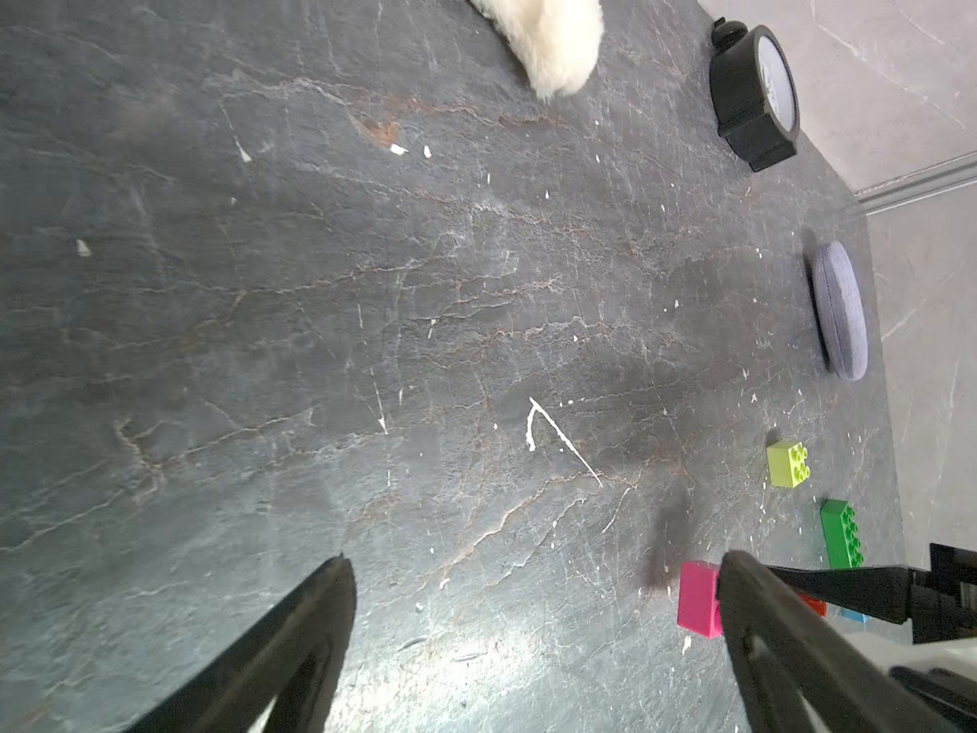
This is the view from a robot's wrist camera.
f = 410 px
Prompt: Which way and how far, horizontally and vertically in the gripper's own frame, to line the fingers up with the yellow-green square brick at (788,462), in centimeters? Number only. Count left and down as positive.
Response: -22.1, 15.7

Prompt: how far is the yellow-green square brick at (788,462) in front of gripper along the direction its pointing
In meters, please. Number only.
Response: 0.219

